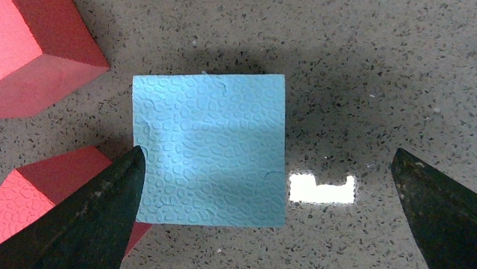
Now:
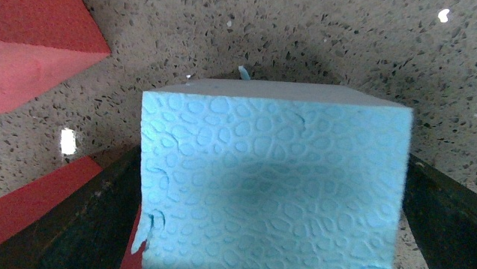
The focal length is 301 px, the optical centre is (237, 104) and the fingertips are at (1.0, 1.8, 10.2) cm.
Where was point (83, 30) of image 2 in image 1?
[91, 51]
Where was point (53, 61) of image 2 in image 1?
[71, 72]
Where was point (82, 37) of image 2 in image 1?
[90, 55]
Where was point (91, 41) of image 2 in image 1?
[96, 58]
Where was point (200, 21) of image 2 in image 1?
[173, 41]
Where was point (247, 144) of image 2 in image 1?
[194, 102]
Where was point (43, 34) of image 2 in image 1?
[67, 52]
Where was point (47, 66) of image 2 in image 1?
[67, 76]
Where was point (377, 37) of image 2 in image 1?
[297, 45]
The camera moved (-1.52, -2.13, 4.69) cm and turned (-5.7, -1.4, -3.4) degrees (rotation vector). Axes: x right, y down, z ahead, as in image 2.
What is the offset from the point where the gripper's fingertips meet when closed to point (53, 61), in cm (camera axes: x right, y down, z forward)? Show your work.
Match in image 1: (71, 72)
Lens distortion: small
With the camera's turn undone = (71, 72) rotated by (5.7, 1.4, 3.4) degrees = (81, 32)
Shift in y = 32 − 61 = -29 px
Pixels from centre = 32 − 104 = -72 px
Depth = (focal length × move down − pixels from centre × move ahead) ÷ shift = (301 × (-2.13) − (-72) × 4.69) ÷ (-29) = (-641.13 − (-337.68)) ÷ (-29) = -303.45 ÷ (-29) = 10.5 cm
Right of the camera = (x − centre x) × depth ÷ focal length = (53 − 237) × 10.5 ÷ 301 = -6.4 cm
Down from the camera = (y − centre y) × depth ÷ focal length = (61 − 104) × 10.5 ÷ 301 = -1.5 cm
Offset = (right, down, depth) − fingertips = (-6.4, -1.5, 10.5) − (1.0, 1.8, 10.2) = (-7.4, -3.3, 0.3) cm
Would closing now pinch that exact spot? no
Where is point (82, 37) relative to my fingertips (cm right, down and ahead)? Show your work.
Match in image 1: (90, 55)
Lens distortion: small
With the camera's turn undone = (90, 55) rotated by (5.7, 1.4, 3.4) degrees = (100, 16)
Shift in y = 16 − 37 = -21 px
Pixels from centre = 16 − 104 = -88 px
Depth = (focal length × move down − pixels from centre × move ahead) ÷ shift = (301 × (-2.13) − (-88) × 4.69) ÷ (-21) = (-641.13 − (-412.72)) ÷ (-21) = -228.41 ÷ (-21) = 10.9 cm
Right of the camera = (x − centre x) × depth ÷ focal length = (82 − 237) × 10.9 ÷ 301 = -5.6 cm
Down from the camera = (y − centre y) × depth ÷ focal length = (37 − 104) × 10.9 ÷ 301 = -2.4 cm
Offset = (right, down, depth) − fingertips = (-5.6, -2.4, 10.9) − (1.0, 1.8, 10.2) = (-6.6, -4.2, 0.7) cm
Would closing now pinch that exact spot? no
